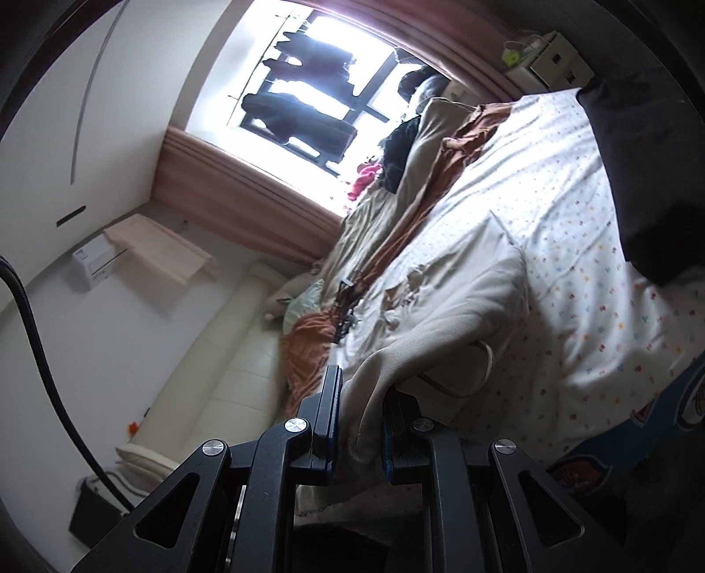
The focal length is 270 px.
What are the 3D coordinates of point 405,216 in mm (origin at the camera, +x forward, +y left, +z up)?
(1047, -201, 352)

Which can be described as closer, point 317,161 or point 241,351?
point 241,351

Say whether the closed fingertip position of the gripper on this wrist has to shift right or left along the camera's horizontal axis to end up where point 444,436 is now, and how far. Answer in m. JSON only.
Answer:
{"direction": "right", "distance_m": 0.026}

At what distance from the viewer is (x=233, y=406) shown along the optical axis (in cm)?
124.8

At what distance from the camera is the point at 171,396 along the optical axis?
1118 millimetres

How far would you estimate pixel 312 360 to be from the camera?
1272mm

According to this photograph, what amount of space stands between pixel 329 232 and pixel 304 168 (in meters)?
1.005

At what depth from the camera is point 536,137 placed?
1.438ft

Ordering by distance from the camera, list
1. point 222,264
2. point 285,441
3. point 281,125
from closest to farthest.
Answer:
point 285,441 → point 281,125 → point 222,264

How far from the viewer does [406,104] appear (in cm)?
197.0

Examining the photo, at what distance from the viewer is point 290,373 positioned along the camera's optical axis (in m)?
1.349

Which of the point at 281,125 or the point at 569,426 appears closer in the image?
the point at 569,426

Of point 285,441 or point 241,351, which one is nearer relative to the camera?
point 285,441

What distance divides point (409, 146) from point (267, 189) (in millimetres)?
1040

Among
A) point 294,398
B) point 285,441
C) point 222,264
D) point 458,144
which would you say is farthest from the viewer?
point 222,264

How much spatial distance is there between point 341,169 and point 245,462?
2.780 metres

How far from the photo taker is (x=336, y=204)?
191.1cm

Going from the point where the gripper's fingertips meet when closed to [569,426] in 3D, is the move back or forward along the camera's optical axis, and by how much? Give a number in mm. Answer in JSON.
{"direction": "forward", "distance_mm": 48}

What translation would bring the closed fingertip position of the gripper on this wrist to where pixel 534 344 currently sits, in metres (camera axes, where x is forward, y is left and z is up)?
(0.135, -0.207, -0.012)

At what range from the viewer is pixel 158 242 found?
5.141 ft

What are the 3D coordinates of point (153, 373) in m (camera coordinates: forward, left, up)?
(1.222, 1.166, -0.403)

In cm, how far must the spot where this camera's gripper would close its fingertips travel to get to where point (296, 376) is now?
125.5

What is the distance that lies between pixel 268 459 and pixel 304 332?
134.2 cm

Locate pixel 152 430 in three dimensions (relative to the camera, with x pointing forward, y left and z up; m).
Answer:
(0.946, 0.995, -0.622)

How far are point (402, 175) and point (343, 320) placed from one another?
746 millimetres

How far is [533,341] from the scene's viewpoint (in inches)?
10.54

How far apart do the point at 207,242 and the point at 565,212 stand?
236.0 cm
